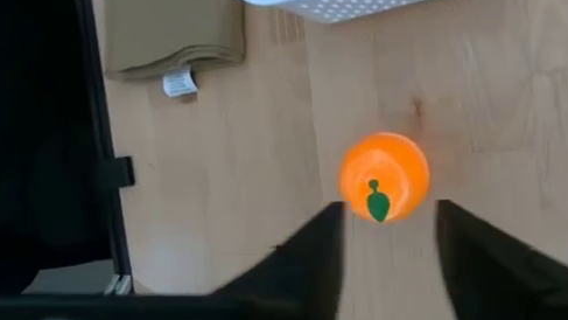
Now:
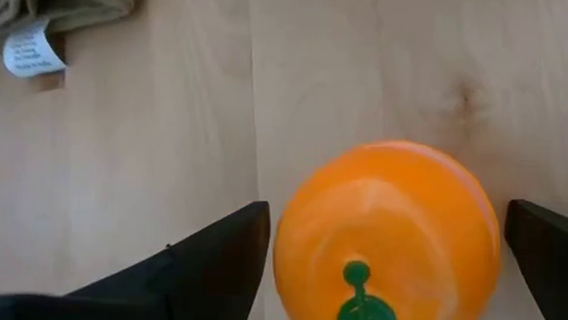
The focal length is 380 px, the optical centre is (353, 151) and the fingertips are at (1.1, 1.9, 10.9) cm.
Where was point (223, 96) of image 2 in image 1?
[294, 105]
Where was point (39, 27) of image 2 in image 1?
[185, 70]
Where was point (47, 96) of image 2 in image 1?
[186, 106]
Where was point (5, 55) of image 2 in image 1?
[164, 85]
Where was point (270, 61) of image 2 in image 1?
[320, 89]
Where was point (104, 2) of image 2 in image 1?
[227, 59]
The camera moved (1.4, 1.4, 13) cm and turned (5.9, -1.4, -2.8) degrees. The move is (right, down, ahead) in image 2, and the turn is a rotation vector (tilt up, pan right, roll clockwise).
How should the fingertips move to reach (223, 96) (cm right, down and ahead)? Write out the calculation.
Match in image 1: (294, 105)
Lens distortion: small
With the camera's turn undone = (294, 105) rotated by (-5.9, 1.4, 2.8) degrees = (305, 142)
Disparity in x = 305 - 223 = 82 px
Pixels from centre = 305 - 353 = -48 px
Depth = (focal length * move right - pixels from centre * move ahead) / disparity = (380 * 1.4 - (-48) * 13) / 82 = (532 - (-624)) / 82 = 1156 / 82 = 14.1 cm
Right of the camera = (x - centre x) * depth / focal length = (223 - 353) * 14.1 / 380 = -4.8 cm
Down from the camera = (y - centre y) * depth / focal length = (96 - 151) * 14.1 / 380 = -2.0 cm
From the fingertips = (right, down, depth) - fingertips = (-4.8, -2.0, 14.1) - (1.1, 1.9, 10.9) = (-5.9, -3.9, 3.2) cm
Would closing now pinch that exact spot? no
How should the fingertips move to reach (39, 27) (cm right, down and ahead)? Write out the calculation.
Match in image 1: (185, 70)
Lens distortion: small
With the camera's turn undone = (185, 70) rotated by (-5.9, 1.4, 2.8) degrees = (202, 103)
Disparity in x = 202 - 39 = 163 px
Pixels from centre = 202 - 353 = -151 px
Depth = (focal length * move right - pixels from centre * move ahead) / disparity = (380 * 1.4 - (-151) * 13) / 163 = (532 - (-1963)) / 163 = 2495 / 163 = 15.3 cm
Right of the camera ≈ -12.8 cm
Down from the camera ≈ -5.0 cm
From the fingertips = (right, down, depth) - fingertips = (-12.8, -5.0, 15.3) - (1.1, 1.9, 10.9) = (-13.9, -6.9, 4.4) cm
Would closing now pinch that exact spot? no
